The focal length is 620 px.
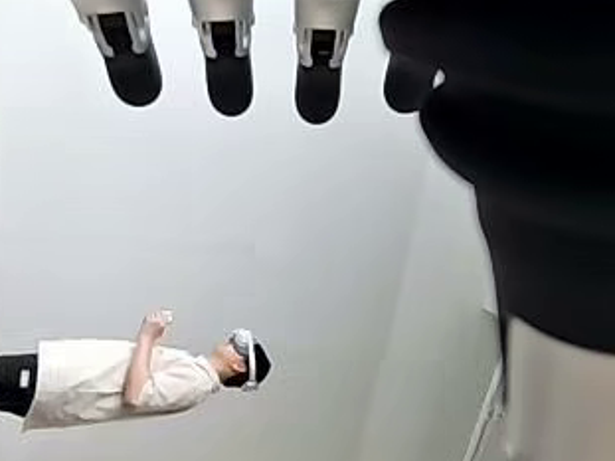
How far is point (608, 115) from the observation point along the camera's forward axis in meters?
0.05

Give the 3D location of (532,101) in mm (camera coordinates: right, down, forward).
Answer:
(20, -11, 53)

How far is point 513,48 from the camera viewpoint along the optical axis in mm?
51

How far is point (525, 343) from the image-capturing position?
0.06 meters

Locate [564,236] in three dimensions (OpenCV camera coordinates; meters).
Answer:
(0.023, 0.001, 0.053)

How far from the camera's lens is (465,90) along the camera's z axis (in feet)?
0.20

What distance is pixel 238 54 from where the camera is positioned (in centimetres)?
17.1

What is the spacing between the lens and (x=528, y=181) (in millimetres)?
53

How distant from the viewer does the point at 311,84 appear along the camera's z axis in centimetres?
17.9

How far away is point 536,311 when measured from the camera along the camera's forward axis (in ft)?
0.20

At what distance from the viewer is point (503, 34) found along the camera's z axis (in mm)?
52
